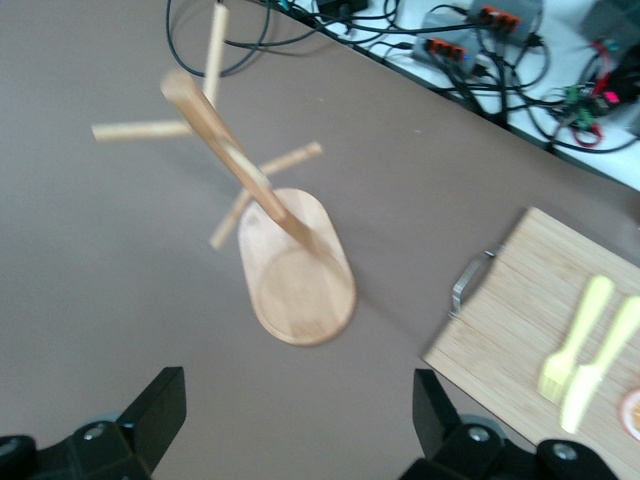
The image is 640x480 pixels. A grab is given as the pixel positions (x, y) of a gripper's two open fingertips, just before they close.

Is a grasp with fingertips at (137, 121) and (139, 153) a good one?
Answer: Yes

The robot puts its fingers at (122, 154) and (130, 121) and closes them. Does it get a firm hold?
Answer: Yes

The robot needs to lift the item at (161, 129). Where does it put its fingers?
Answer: [[133, 151], [139, 125]]

